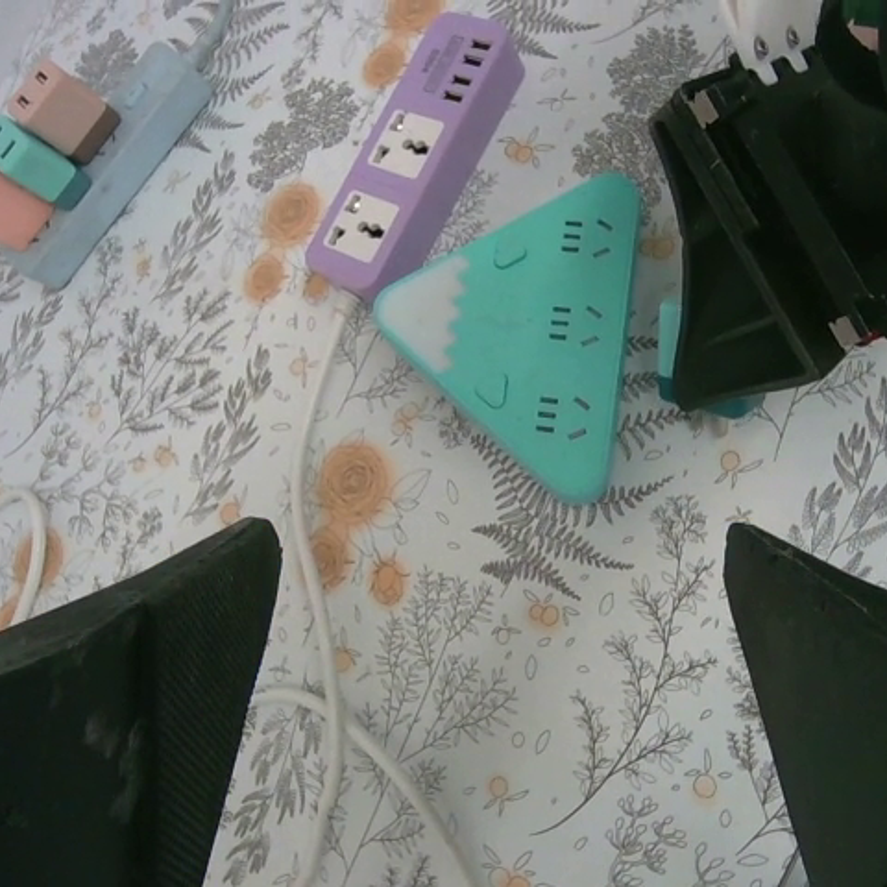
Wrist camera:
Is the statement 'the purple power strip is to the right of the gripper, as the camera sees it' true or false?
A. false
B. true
A. false
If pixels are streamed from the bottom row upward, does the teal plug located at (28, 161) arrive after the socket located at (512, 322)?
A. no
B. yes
B. yes
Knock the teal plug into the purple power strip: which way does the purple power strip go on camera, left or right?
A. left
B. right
B. right
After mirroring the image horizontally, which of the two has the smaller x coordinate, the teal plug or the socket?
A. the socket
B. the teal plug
A. the socket
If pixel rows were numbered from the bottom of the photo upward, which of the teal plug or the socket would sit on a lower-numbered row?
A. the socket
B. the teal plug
A. the socket
